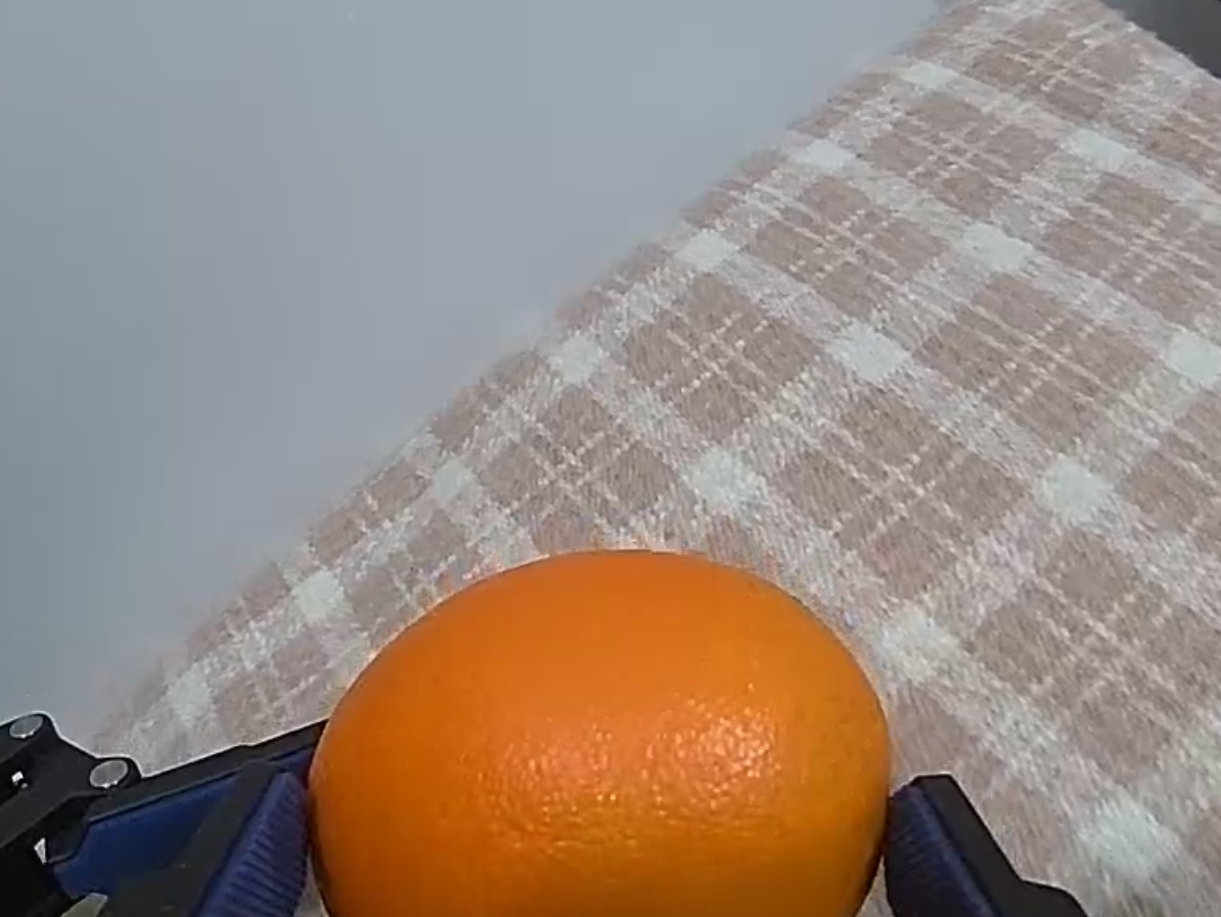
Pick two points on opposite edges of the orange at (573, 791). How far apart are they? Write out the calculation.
Physical size ~ 6.4 cm
Opposite edges: (310, 778), (884, 808)
Size in pixels = sqrt((884 - 310)**2 + (808 - 778)**2) = 575 px
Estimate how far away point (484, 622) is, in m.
0.11
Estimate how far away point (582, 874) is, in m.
0.09
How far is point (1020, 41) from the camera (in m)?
0.21
